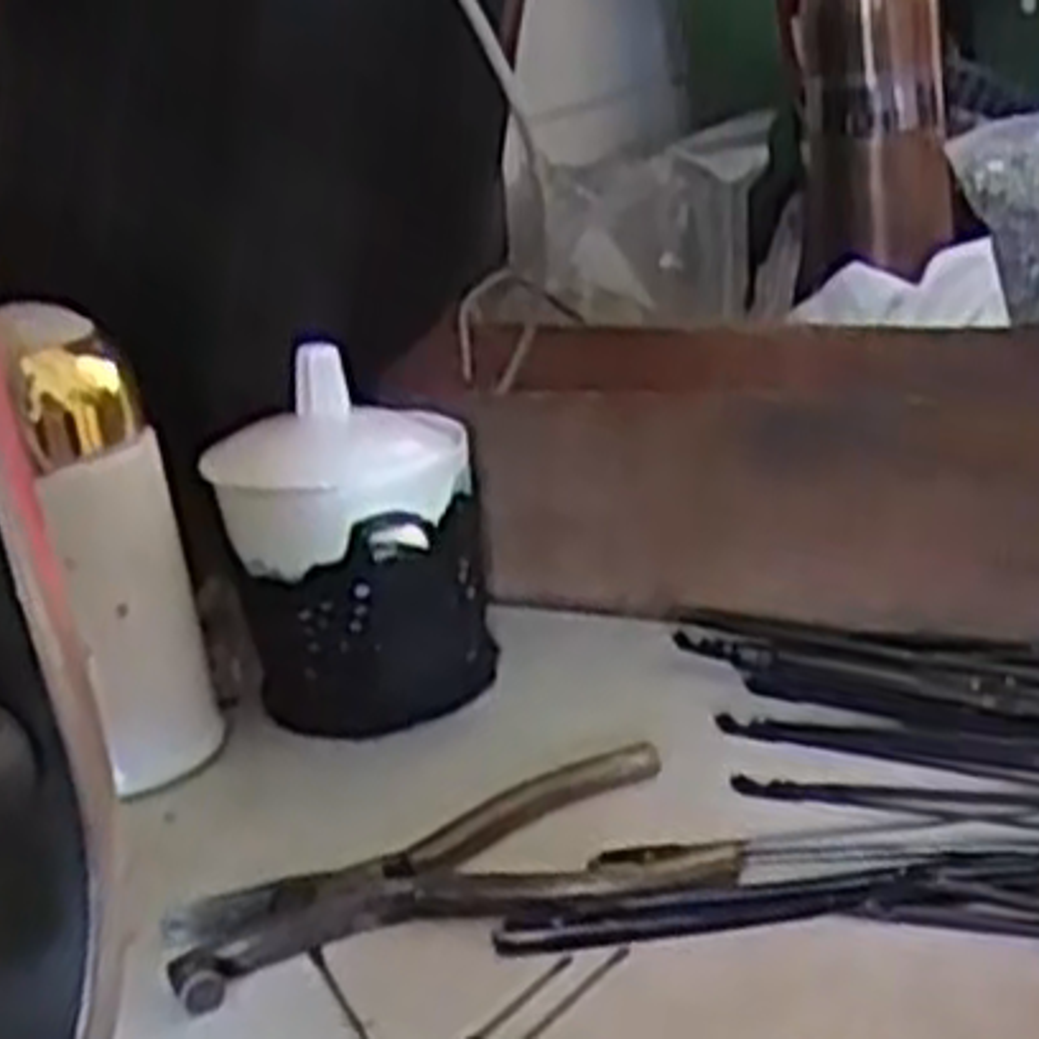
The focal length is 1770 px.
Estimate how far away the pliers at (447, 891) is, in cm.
51.5
